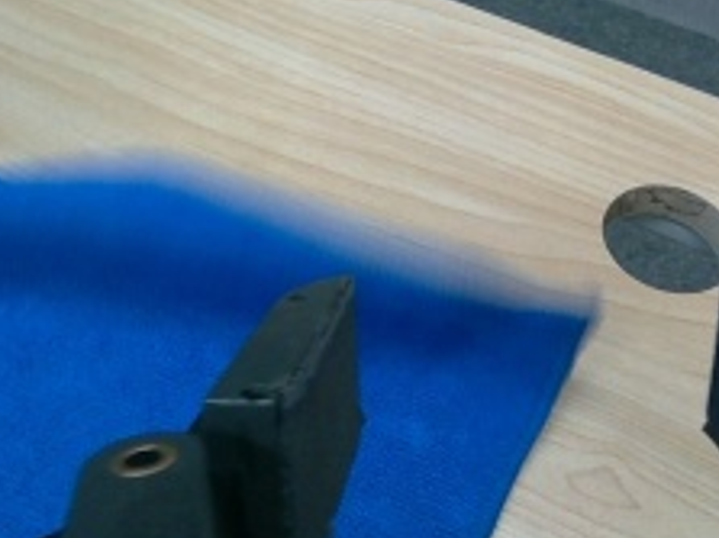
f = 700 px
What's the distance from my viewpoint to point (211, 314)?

23.3 cm

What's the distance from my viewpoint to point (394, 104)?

28.8 cm

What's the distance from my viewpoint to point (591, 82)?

29.0 cm

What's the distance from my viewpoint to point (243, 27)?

32.1 cm

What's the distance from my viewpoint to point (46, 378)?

22.3 cm

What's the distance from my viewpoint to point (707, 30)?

121.2 cm

